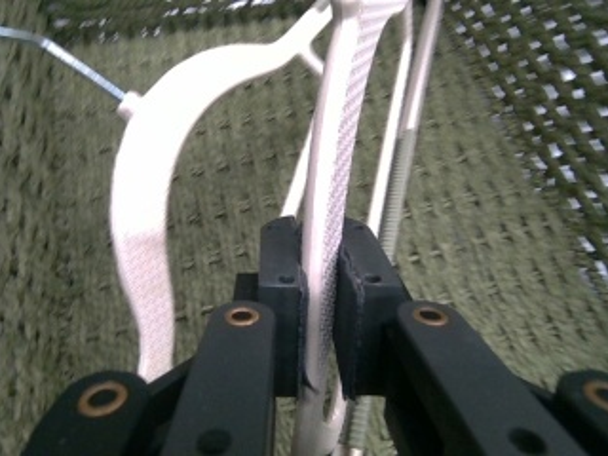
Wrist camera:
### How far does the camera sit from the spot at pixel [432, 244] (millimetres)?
It's about 213mm away.

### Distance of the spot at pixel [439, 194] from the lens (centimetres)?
The camera is 22.6cm from the spot at pixel [439, 194].

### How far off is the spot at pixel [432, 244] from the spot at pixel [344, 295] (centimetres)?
Somewhere around 14.0cm.

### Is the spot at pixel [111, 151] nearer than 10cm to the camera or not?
No.

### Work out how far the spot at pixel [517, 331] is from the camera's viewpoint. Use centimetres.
20.0cm from the camera.

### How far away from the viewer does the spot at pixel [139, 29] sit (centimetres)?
The camera is 24.4cm from the spot at pixel [139, 29].

